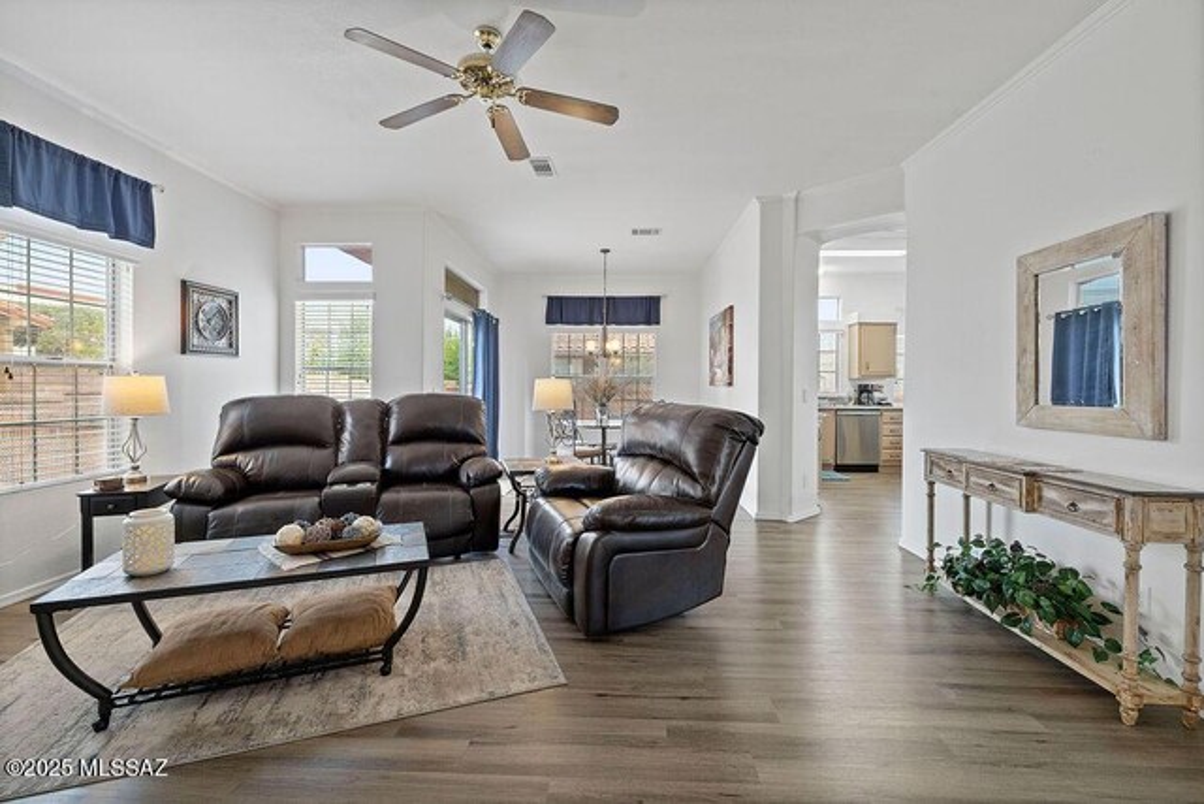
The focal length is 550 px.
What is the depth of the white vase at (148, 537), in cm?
201.6
